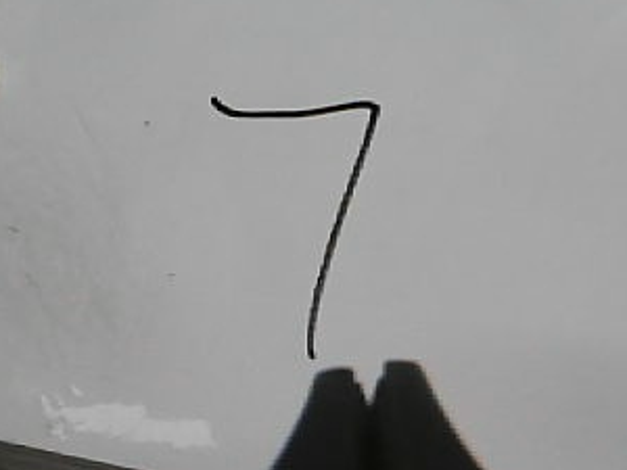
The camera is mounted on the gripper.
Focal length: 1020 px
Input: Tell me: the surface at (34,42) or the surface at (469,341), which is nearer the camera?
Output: The surface at (469,341)
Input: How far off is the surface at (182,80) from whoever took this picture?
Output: 39.9 cm
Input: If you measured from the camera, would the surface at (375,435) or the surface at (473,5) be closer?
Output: The surface at (375,435)
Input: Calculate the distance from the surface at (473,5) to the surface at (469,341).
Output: 11.8 cm
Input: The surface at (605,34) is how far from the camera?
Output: 33.2 cm
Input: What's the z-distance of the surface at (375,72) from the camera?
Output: 36.5 cm
